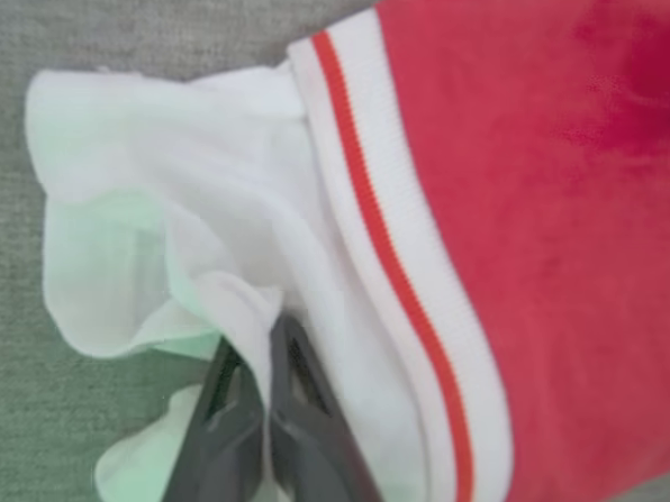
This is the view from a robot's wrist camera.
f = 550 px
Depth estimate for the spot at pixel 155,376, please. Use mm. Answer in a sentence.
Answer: The spot at pixel 155,376 has a depth from the camera of 100 millimeters.
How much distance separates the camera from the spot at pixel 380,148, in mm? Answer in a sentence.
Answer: The spot at pixel 380,148 appears at a camera distance of 101 millimeters.
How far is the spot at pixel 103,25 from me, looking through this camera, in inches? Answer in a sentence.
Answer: From where the picture was taken, the spot at pixel 103,25 is about 3.9 inches away.
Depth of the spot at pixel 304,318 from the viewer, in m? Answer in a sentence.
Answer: From the lens, the spot at pixel 304,318 is about 0.090 meters away.
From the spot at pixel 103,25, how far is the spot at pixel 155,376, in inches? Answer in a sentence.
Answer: The actual distance between the spot at pixel 103,25 and the spot at pixel 155,376 is close to 2.6 inches.
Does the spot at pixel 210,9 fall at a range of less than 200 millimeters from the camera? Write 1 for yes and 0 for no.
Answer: 1
